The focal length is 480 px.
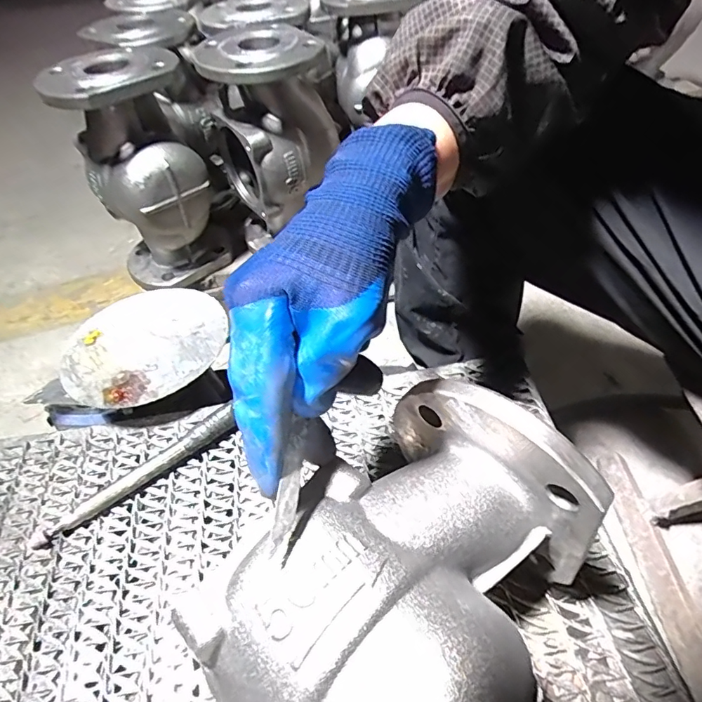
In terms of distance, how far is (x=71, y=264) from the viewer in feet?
3.31

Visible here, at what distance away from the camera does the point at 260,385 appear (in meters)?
0.22

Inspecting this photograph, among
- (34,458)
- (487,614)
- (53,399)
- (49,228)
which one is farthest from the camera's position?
(49,228)

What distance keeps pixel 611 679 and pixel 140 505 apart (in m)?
0.38

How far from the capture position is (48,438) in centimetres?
46.8

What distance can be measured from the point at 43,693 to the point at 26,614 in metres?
0.06

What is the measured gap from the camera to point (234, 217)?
834 millimetres

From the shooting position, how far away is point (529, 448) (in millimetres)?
252

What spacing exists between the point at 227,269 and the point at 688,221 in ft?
1.97

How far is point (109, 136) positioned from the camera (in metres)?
0.56

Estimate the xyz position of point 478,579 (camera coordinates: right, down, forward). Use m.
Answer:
(0.072, 0.130, 0.273)

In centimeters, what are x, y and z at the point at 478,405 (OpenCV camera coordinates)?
(7.1, 3.0, 26.7)

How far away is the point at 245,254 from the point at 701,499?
0.68 m

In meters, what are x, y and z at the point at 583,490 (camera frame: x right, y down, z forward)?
(0.118, 0.071, 0.244)

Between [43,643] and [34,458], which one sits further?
[34,458]

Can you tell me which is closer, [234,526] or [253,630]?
[253,630]

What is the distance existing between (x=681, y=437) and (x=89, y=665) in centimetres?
69.3

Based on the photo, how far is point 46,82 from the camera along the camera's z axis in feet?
1.67

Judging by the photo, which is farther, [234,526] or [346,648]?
[234,526]

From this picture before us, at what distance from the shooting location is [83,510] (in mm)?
406

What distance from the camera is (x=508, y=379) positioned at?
1.534 ft

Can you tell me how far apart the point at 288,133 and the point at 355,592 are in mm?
577

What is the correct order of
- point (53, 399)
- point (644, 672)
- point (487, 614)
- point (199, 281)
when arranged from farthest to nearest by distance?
point (199, 281) → point (53, 399) → point (644, 672) → point (487, 614)
